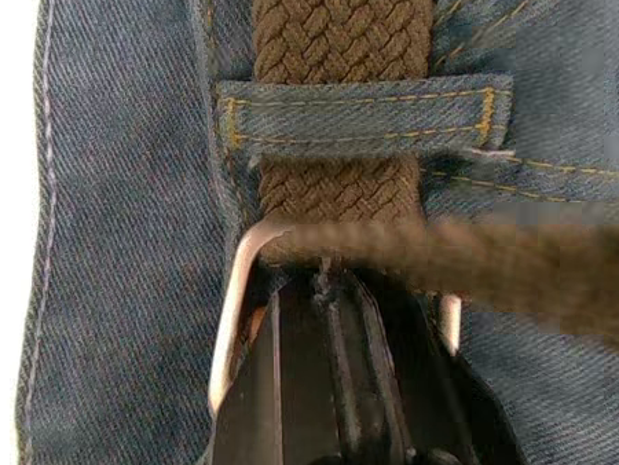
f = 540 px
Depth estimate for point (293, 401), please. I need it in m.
About 0.060 meters

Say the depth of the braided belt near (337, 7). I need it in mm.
About 95 millimeters

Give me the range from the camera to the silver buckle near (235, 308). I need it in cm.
About 9.8 centimeters

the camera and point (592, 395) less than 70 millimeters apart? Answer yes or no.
No

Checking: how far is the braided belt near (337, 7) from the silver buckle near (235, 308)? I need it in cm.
About 5.6 centimeters

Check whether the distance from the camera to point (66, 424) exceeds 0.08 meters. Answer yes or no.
Yes

